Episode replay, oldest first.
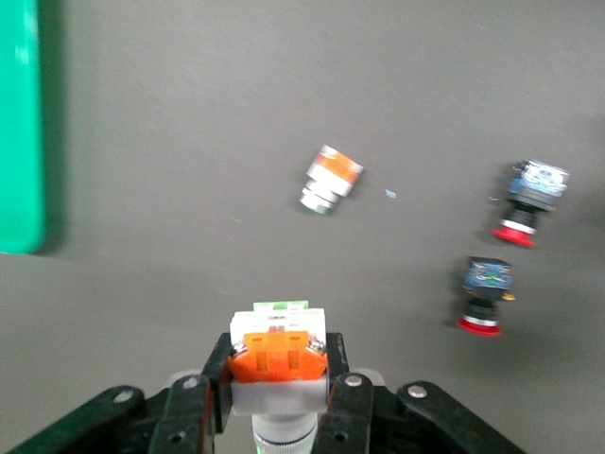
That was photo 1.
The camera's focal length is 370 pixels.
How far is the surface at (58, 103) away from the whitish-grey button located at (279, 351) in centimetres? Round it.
Close to 41 cm.
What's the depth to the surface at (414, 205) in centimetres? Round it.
Roughly 38 cm from the viewpoint.
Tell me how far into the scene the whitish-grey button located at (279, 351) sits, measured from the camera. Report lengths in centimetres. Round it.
The camera is 13 cm from the whitish-grey button located at (279, 351).
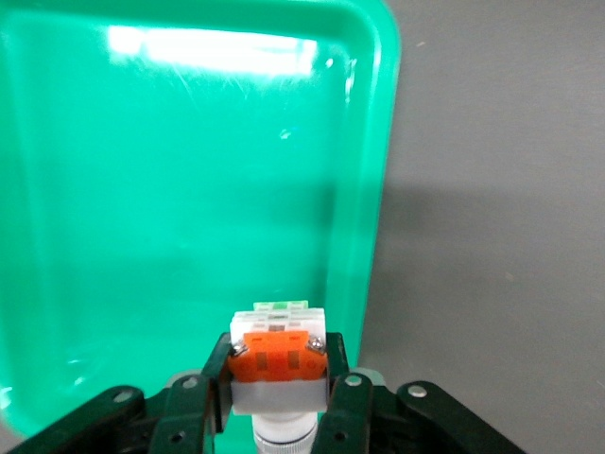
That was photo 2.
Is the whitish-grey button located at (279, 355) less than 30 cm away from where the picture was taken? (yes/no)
Yes
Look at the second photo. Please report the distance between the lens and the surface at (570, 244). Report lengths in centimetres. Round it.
Roughly 26 cm.
